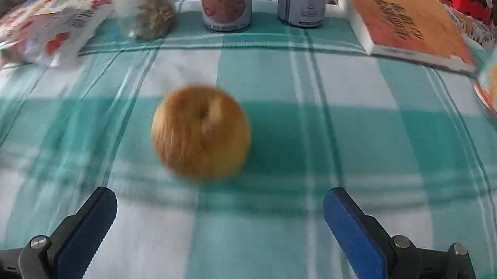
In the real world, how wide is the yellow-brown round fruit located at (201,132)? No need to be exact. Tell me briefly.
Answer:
It's about 62 millimeters across.
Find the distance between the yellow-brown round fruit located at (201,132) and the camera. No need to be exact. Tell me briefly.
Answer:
136 millimeters.
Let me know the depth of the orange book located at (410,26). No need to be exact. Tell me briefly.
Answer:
I'd estimate 239 millimeters.
